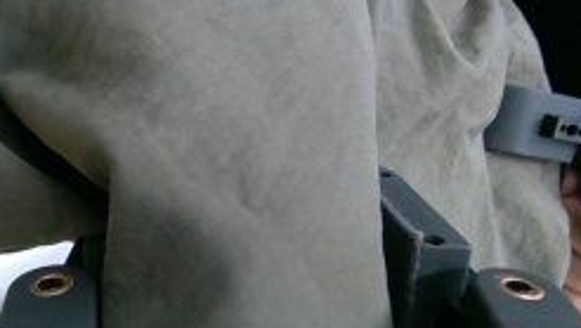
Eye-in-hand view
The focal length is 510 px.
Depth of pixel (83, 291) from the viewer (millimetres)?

67 millimetres

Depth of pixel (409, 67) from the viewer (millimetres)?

131 millimetres

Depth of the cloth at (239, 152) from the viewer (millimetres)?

72 millimetres

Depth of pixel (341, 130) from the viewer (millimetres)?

77 millimetres

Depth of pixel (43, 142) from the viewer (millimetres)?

77 millimetres

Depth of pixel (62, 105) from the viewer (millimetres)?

72 millimetres

